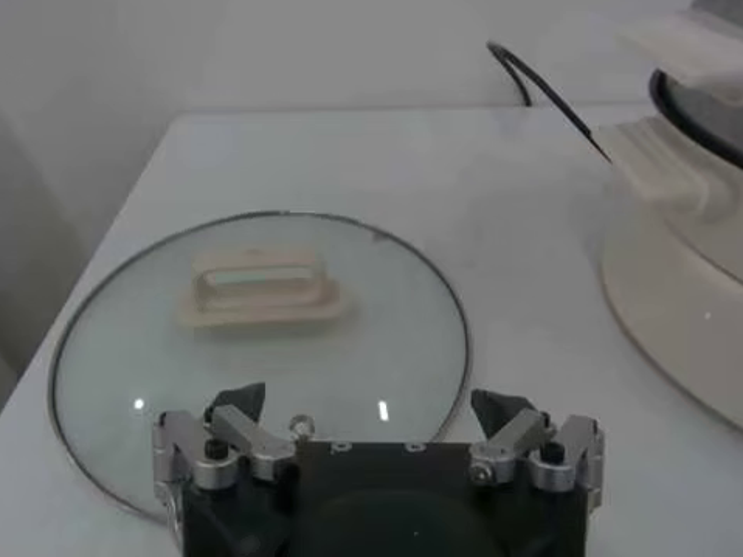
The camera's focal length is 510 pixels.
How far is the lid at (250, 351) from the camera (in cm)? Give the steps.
True size ≈ 27.7 cm
Edge pixels: (52, 409), (451, 293)
Apparent size = √((451 - 52)² + (409 - 293)²) = 416 px
Depth = focal length × true size / apparent size = 510 × 27.7 / 416 = 34.0 cm
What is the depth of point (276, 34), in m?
0.580
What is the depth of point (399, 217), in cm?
46.0
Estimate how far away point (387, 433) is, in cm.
29.6
